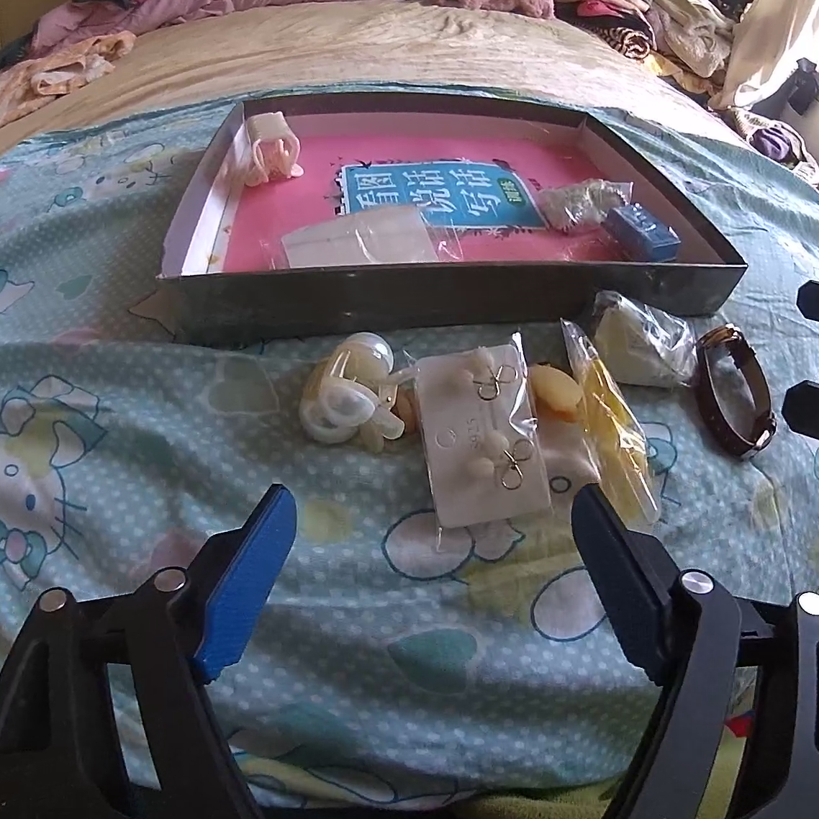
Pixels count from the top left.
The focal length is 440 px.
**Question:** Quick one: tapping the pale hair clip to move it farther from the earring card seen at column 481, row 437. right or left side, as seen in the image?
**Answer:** right

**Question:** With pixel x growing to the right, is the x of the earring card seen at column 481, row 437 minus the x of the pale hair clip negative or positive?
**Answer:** positive

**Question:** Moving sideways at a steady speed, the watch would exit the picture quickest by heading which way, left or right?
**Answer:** right

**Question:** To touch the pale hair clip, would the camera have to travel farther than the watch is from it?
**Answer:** no

